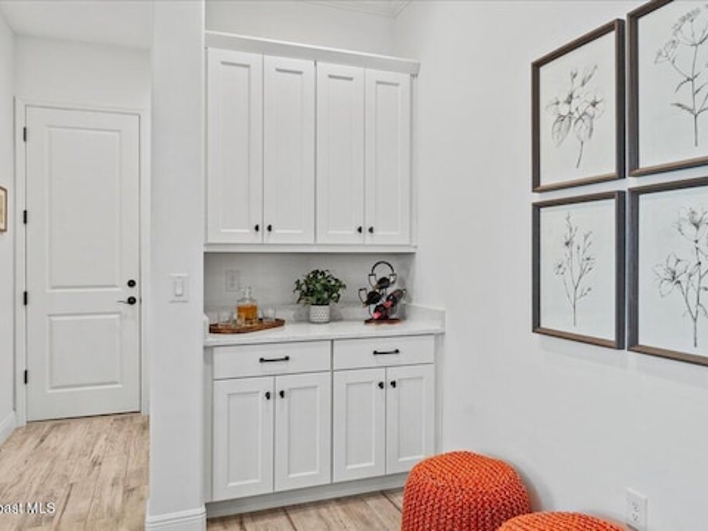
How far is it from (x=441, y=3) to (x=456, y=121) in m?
0.69

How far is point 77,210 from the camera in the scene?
13.3 ft

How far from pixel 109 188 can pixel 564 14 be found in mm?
3408

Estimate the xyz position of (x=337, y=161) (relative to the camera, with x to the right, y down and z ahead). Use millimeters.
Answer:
(-93, -580, 3010)

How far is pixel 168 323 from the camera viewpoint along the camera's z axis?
2360 mm

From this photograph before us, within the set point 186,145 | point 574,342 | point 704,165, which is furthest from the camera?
point 186,145

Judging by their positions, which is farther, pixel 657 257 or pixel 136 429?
pixel 136 429

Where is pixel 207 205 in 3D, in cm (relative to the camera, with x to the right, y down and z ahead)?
(-74, -30, 274)

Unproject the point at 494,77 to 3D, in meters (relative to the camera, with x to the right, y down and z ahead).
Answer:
(0.64, -0.86, 2.45)

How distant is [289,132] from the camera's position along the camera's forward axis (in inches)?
114

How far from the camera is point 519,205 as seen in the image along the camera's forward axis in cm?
228

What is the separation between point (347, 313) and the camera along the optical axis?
3277 millimetres

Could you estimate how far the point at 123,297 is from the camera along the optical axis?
417cm

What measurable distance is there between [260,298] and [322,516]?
48.7 inches

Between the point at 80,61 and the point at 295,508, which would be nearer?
the point at 295,508

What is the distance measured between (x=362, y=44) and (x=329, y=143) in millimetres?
876

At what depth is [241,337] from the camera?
258 cm

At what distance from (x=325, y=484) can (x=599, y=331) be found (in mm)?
1568

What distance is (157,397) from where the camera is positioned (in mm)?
2353

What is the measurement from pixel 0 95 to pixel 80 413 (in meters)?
2.32

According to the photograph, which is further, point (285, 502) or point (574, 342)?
point (285, 502)

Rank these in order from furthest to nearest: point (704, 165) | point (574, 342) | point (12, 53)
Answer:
point (12, 53)
point (574, 342)
point (704, 165)

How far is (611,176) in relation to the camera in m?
1.80
